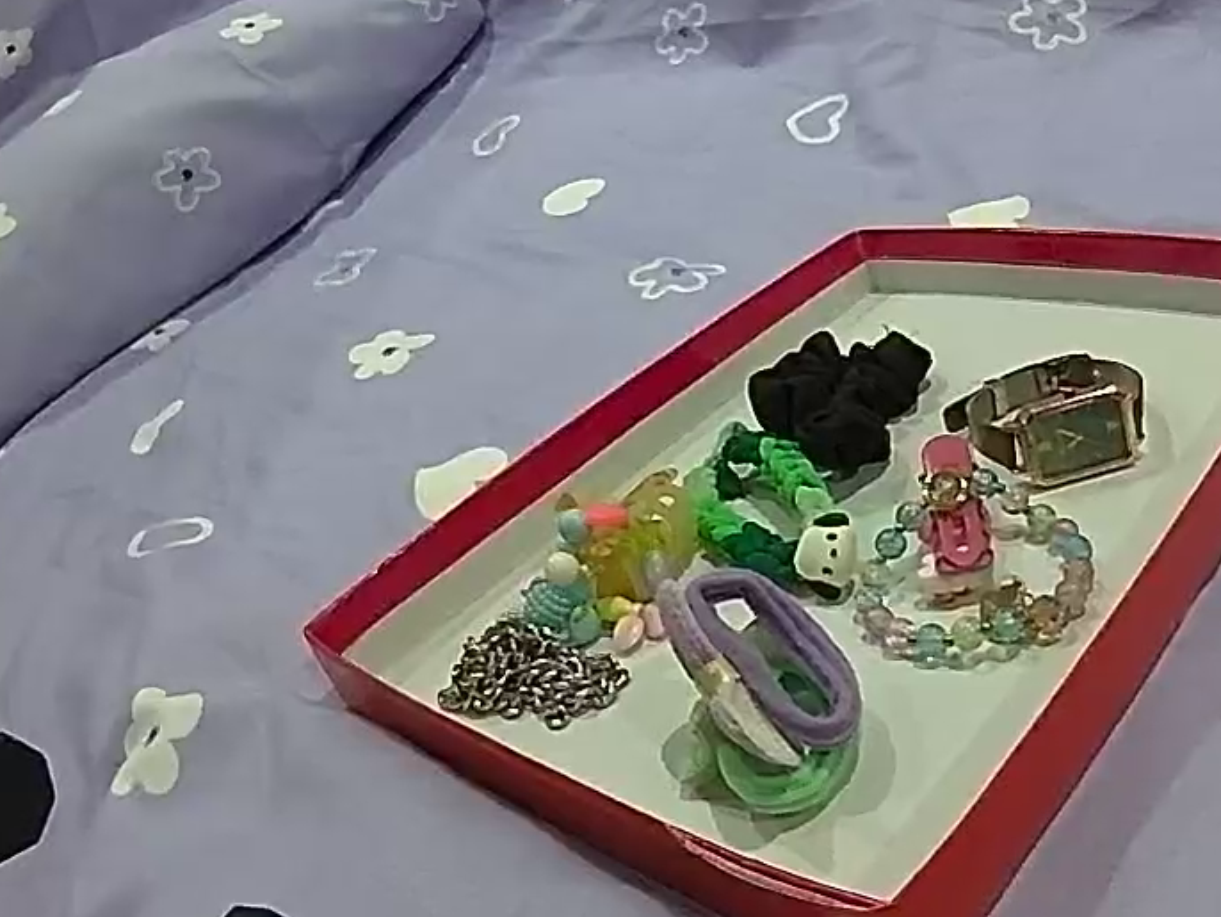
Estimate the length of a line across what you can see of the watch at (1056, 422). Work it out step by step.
True size ≈ 5.1 cm
Endpoints: (973, 446), (1143, 398)
Size in pixels = √((1143 − 973)² + (446 − 398)²) = 177 px
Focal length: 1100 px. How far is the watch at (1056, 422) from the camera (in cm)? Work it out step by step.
Depth = focal length × true size ÷ size in pixels = 1100 × 5.1 ÷ 177 = 31.7 cm
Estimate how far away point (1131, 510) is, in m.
0.284
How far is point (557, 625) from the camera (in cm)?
30.0
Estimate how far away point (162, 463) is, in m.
0.472
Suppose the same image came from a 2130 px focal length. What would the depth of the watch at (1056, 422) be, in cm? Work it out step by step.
Depth = focal length × true size ÷ size in pixels = 2130 × 5.1 ÷ 177 = 61.4 cm
